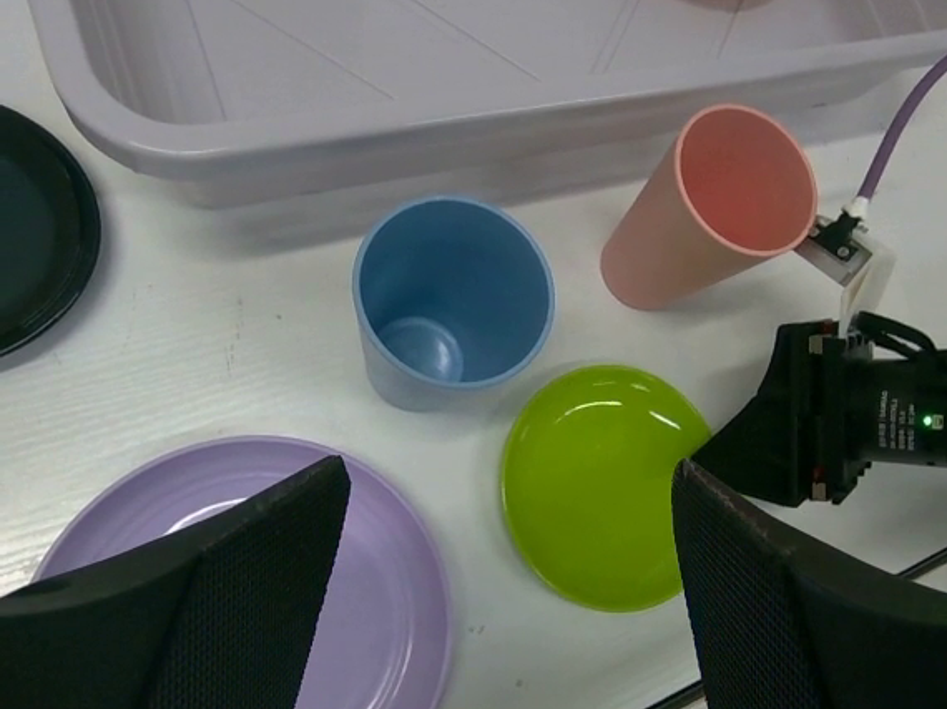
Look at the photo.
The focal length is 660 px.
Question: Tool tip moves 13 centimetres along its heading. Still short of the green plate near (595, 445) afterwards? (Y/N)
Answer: Y.

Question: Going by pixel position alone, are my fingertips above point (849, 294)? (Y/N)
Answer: N.

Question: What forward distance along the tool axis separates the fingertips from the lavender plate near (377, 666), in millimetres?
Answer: Moving straight along its axis, the tool tip reaches the level of the lavender plate near (377, 666) after 26 millimetres.

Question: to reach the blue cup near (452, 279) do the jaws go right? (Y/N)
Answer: N.

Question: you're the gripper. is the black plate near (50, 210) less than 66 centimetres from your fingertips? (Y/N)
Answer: Y.

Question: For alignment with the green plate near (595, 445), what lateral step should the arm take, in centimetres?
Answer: Lining my fingers up with the green plate near (595, 445) takes a sideways move of 4.5 centimetres to the right.

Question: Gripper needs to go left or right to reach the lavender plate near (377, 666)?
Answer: For alignment with the lavender plate near (377, 666), the direction of travel is left.

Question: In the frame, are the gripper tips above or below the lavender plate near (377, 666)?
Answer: In the frame, the gripper tips are above the lavender plate near (377, 666).

